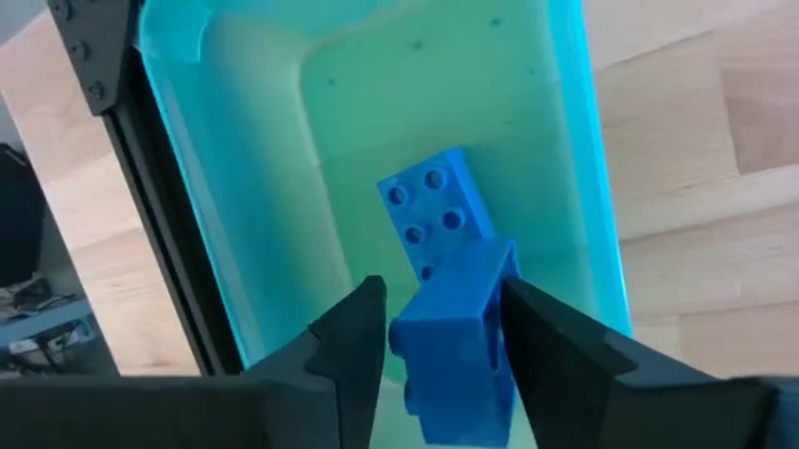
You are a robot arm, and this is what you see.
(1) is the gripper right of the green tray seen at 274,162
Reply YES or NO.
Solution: YES
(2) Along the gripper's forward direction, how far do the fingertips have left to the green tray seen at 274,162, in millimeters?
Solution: 92 millimeters
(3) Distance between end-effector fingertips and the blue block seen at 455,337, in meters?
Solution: 0.024 meters
